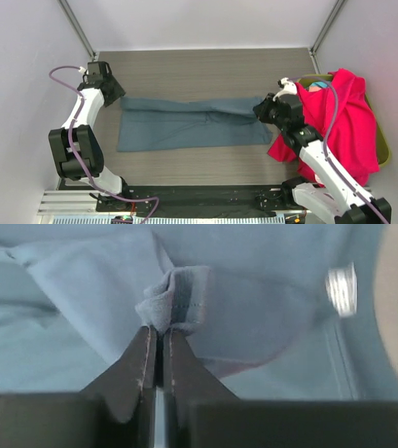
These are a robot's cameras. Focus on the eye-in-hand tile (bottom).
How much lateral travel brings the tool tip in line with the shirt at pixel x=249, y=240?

Roughly 6.4 cm right for the shirt at pixel x=249, y=240.

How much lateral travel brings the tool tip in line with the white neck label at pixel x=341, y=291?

Roughly 12.1 cm right for the white neck label at pixel x=341, y=291.

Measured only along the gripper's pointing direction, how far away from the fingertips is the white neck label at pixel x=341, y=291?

Something like 9.5 cm.

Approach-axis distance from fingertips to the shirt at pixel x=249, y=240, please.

Approx. 14.6 cm.

